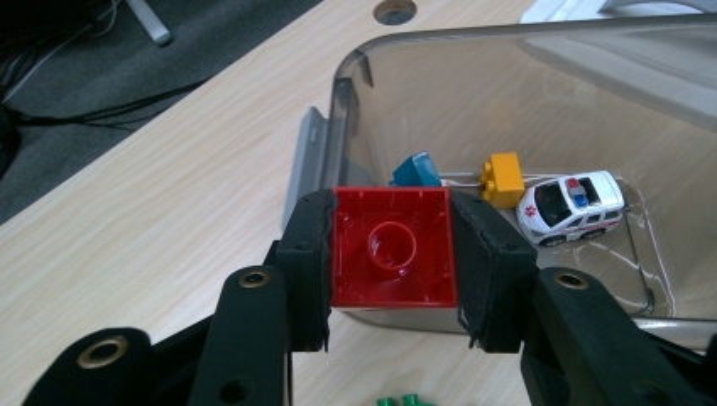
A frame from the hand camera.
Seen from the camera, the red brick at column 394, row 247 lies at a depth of 10.8 centimetres.
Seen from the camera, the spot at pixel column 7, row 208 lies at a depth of 118.7 centimetres.
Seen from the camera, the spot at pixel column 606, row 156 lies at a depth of 30.1 centimetres.
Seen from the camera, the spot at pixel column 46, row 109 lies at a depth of 139.1 centimetres.
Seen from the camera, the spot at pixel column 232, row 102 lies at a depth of 38.9 centimetres.
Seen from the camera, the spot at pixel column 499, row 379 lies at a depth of 23.9 centimetres.
